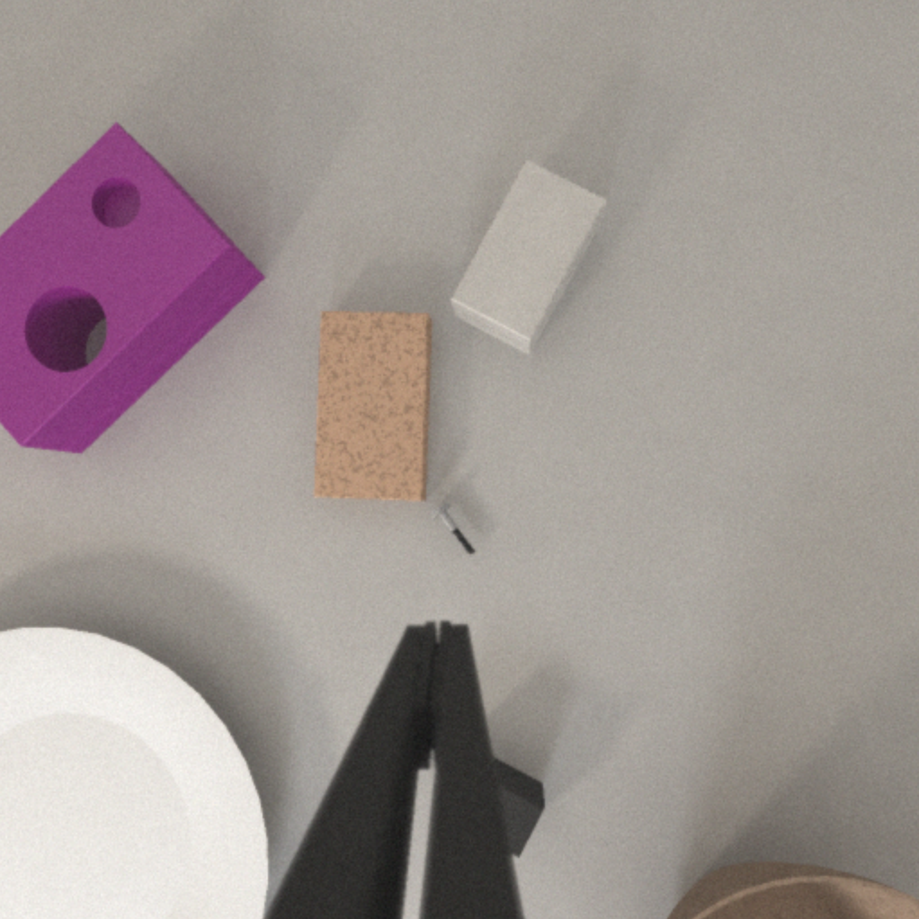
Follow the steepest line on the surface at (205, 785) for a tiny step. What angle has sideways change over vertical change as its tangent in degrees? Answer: 70 degrees
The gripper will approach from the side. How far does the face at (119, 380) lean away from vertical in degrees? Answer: 0 degrees
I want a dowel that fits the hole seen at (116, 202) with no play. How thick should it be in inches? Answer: 1 in
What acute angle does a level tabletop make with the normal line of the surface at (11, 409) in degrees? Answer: 90 degrees
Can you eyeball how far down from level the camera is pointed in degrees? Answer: 82 degrees
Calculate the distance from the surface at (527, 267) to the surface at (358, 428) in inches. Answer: 5 in
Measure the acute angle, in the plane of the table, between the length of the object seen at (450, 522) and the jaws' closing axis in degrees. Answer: 53 degrees
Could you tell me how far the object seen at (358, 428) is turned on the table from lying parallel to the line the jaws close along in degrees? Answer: 87 degrees
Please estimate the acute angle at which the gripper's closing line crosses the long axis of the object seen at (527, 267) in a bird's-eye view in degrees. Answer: 61 degrees
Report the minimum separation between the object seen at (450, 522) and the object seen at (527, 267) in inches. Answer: 4 in
